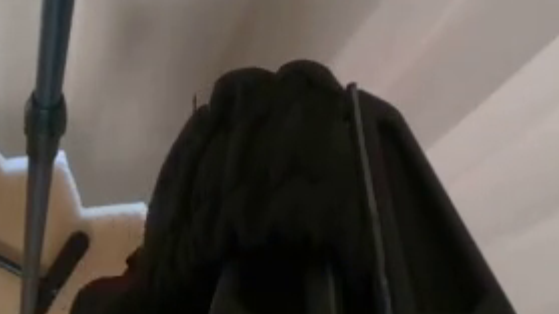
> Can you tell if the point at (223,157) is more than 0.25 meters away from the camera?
no
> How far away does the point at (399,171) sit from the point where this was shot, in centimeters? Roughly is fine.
11
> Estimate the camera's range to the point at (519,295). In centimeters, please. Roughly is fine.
106
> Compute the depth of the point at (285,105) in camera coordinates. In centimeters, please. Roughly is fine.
11
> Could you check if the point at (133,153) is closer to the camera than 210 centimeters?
yes
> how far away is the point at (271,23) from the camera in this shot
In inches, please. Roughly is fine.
30
